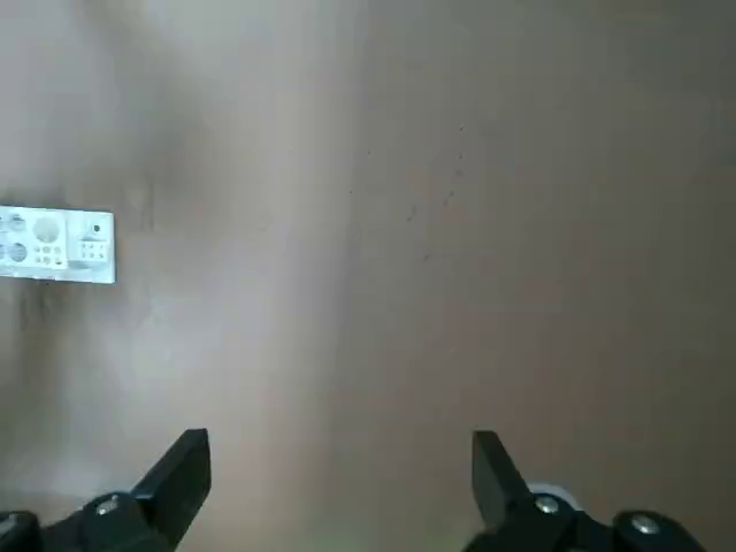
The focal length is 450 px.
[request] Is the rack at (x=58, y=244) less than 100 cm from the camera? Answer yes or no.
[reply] yes
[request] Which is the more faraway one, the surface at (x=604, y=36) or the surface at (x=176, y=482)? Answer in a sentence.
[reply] The surface at (x=604, y=36) lies farther out.
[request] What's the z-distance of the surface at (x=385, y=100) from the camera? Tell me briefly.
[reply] 57.2 cm.
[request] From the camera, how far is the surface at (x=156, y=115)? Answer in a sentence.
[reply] The depth is 59.4 cm.
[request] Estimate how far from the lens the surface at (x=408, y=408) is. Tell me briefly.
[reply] Approximately 62.5 cm.
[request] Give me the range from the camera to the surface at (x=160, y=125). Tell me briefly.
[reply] Depth: 59.6 cm.
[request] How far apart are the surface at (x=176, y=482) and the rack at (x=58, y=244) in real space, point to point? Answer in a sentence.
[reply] I get 63.4 cm.
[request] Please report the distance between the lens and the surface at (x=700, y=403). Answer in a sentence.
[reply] The depth is 59.7 cm.
